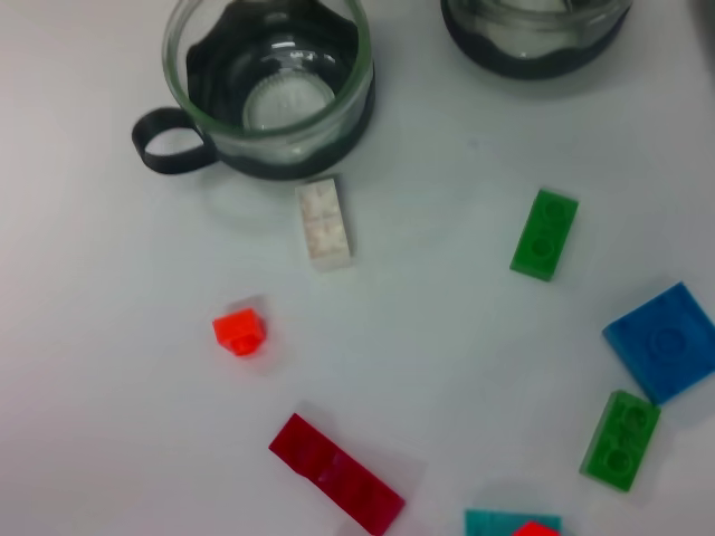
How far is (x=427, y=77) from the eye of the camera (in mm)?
286

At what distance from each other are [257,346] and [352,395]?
4.1 centimetres

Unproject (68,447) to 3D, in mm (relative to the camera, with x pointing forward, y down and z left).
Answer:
(256, 66, 111)

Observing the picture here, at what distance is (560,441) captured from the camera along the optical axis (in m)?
0.24

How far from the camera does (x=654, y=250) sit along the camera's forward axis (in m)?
0.26

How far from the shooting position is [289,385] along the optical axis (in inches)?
10.05

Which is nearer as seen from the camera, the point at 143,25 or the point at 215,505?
the point at 215,505

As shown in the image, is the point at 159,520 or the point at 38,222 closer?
the point at 159,520

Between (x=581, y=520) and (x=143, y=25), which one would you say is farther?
(x=143, y=25)

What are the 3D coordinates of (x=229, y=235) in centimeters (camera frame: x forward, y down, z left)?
(27.4, -1.4, 5.5)

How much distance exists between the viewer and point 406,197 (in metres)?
0.27

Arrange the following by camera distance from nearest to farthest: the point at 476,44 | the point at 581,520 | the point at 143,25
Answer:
the point at 581,520 → the point at 476,44 → the point at 143,25

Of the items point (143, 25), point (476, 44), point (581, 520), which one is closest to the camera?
point (581, 520)

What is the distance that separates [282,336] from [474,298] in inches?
2.96

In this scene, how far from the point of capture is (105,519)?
24.8 centimetres

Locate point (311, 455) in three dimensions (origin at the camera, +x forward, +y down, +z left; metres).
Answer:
(0.243, 0.066, 0.019)

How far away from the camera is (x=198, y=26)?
259mm

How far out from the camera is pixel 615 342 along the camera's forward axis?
0.24m

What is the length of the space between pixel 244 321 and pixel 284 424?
0.136ft

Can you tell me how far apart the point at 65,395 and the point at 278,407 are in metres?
0.08

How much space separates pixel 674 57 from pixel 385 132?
121 millimetres

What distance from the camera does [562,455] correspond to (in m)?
0.24

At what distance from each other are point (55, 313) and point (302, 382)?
0.340ft
